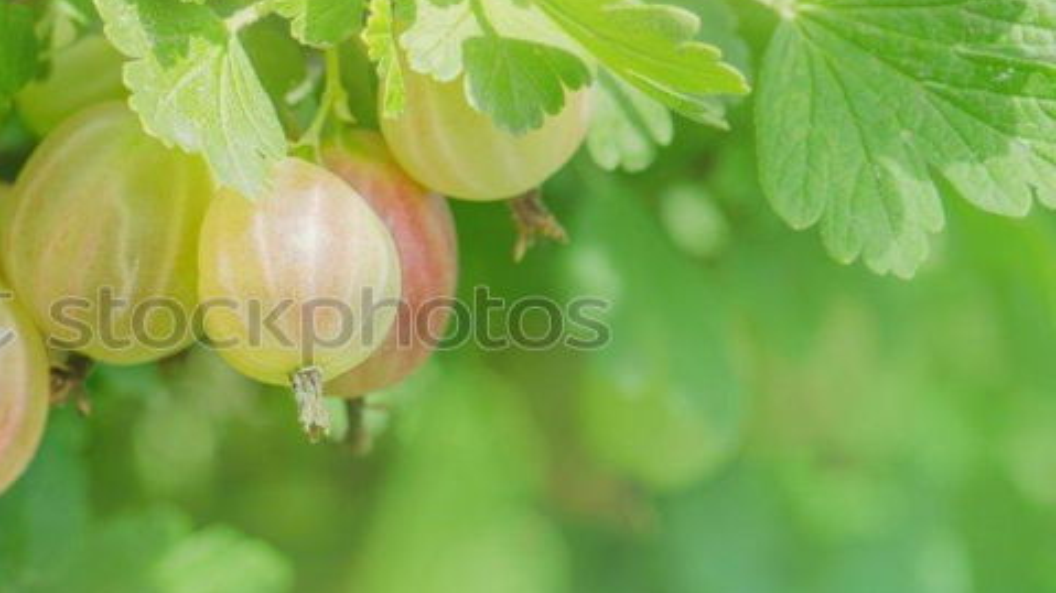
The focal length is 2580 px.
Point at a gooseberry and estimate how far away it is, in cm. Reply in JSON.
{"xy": [298, 281], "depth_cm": 22.9}
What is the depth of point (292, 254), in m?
0.23
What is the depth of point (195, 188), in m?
0.24
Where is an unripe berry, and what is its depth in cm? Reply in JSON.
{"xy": [415, 261], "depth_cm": 24.7}
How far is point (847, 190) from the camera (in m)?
0.24
